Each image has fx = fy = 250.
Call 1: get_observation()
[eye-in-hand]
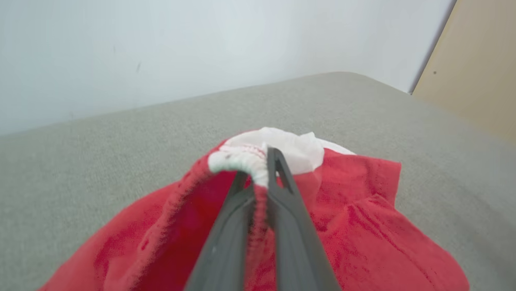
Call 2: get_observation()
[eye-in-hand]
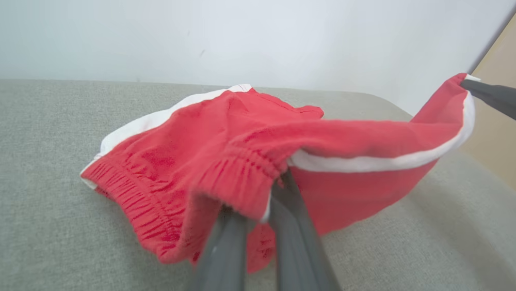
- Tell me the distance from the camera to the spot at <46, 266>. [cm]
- The distance between the lens and the spot at <46, 266> is 13.8 cm.
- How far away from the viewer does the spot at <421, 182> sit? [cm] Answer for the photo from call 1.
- The estimated depth of the spot at <421, 182> from the camera is 29.9 cm.
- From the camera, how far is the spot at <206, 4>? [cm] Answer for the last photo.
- In camera coordinates, the spot at <206, 4> has a depth of 48.2 cm.
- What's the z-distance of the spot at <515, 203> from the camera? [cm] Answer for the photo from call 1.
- The spot at <515, 203> lies at roughly 29.3 cm from the camera.
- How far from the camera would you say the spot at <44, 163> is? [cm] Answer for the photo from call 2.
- Looking through the camera, the spot at <44, 163> is about 19.0 cm away.
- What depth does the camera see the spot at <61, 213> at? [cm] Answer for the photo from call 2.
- The spot at <61, 213> is at a depth of 16.4 cm.
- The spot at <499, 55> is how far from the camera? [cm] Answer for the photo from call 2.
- From where the picture was taken, the spot at <499, 55> is about 95.4 cm away.
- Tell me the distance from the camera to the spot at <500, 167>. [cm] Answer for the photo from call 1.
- In camera coordinates, the spot at <500, 167> has a depth of 35.6 cm.
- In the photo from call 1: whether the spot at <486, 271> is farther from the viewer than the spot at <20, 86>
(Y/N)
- N.
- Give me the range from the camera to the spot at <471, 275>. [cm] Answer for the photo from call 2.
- The range from the camera to the spot at <471, 275> is 25.1 cm.
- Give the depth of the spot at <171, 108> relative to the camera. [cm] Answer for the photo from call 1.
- Relative to the camera, the spot at <171, 108> sits at a depth of 36.9 cm.
